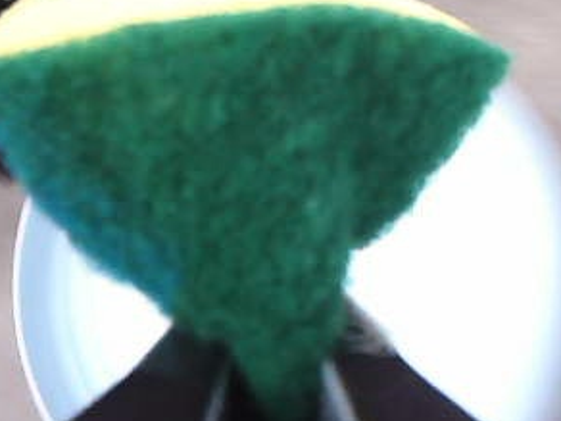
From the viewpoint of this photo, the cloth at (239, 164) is 4 inches away.
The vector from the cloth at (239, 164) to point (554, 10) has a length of 16 inches.
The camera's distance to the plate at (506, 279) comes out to 16 inches.
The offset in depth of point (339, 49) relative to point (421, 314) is -11 inches.
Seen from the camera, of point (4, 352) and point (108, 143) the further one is point (4, 352).
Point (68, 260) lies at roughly 16 inches from the camera.
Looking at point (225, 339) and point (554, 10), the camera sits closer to point (225, 339).
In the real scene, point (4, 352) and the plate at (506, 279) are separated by 9 inches, point to point.
